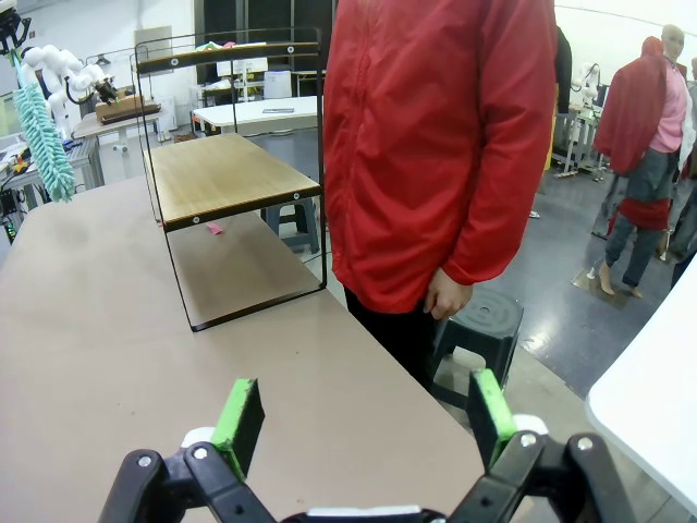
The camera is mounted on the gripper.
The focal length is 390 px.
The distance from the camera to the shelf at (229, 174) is 21 in.
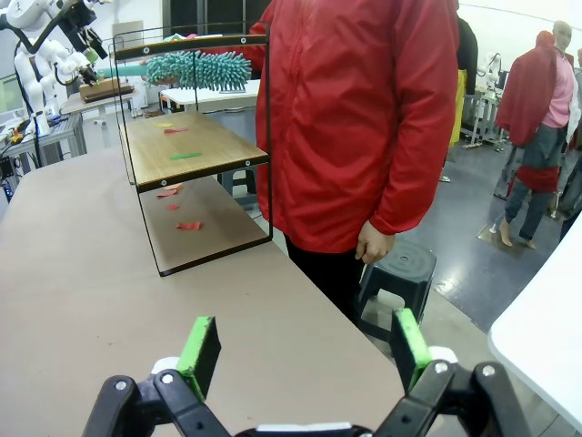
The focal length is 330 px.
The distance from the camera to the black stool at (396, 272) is 48 in.
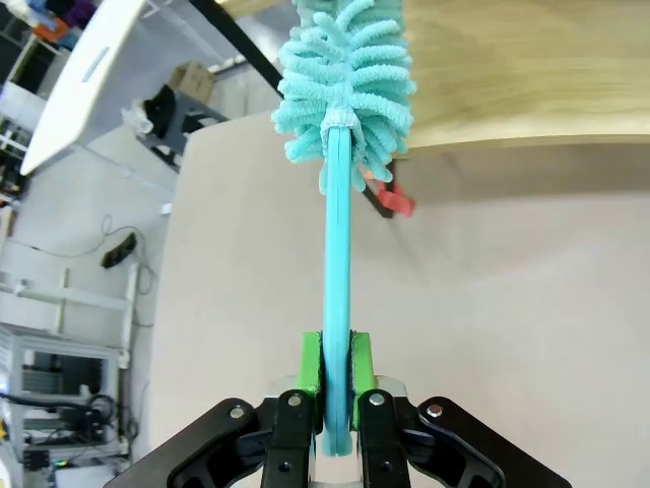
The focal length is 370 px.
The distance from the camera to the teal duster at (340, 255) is 5 in.
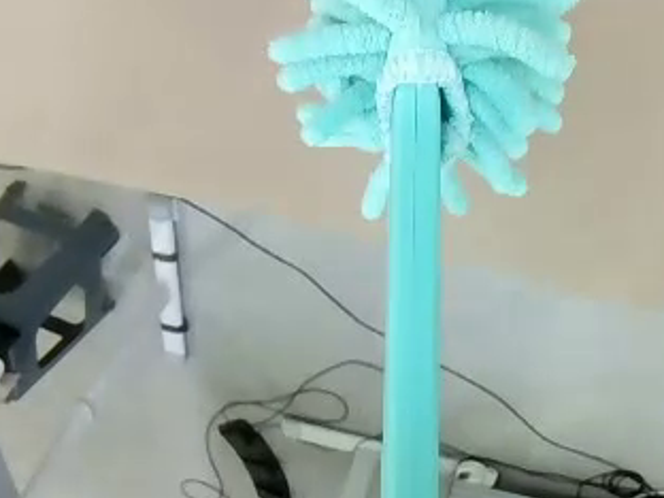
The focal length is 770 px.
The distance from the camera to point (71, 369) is 88 in.
